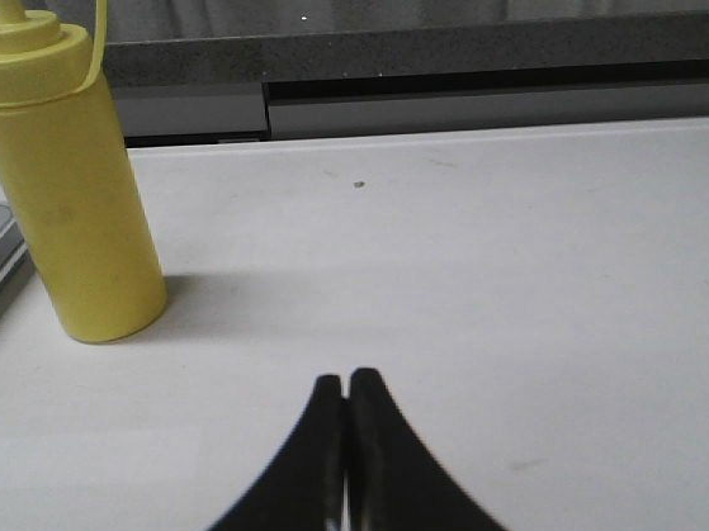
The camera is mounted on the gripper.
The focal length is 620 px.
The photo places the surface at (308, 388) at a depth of 32 cm.
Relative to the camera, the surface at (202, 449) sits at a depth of 29 cm.
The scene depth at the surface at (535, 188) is 48 cm.
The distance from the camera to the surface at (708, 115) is 57 cm.
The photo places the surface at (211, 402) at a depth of 32 cm.
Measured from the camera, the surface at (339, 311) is 37 cm away.
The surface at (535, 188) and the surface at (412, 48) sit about 16 cm from each other.
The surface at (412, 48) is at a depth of 51 cm.
